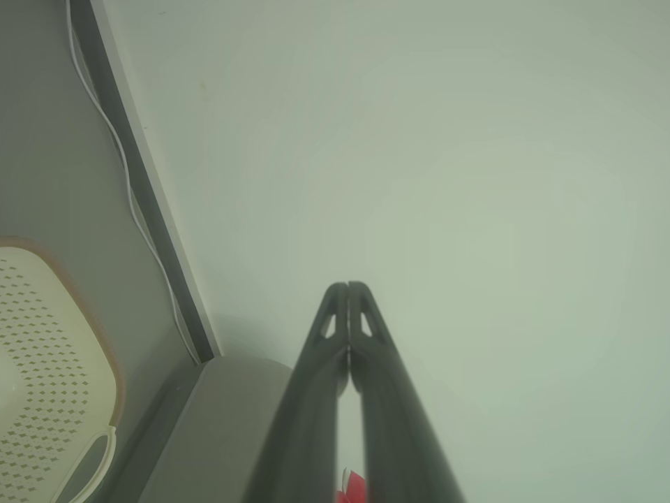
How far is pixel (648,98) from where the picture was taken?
About 22.8 in
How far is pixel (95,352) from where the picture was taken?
About 18.7 in
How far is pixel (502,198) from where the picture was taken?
About 27.6 in
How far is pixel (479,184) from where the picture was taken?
About 27.4 in
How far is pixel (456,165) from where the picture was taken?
About 27.0 in
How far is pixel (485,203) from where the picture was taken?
About 28.0 in
